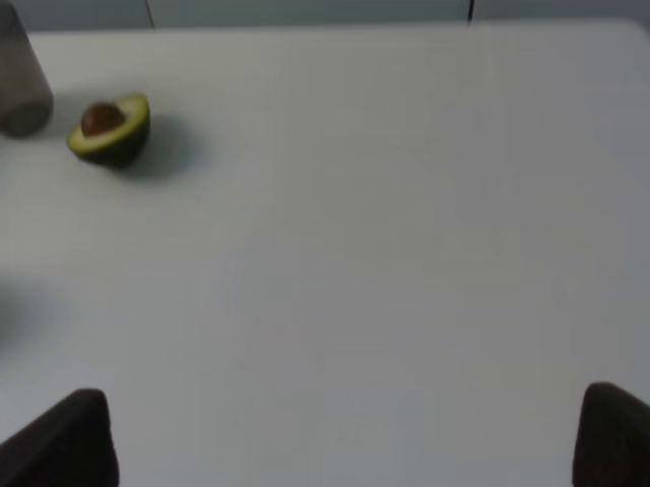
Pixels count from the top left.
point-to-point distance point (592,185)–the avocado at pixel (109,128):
13.9 inches
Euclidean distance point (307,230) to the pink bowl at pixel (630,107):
not in frame
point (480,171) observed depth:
18.6 inches
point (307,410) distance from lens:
14.3 inches
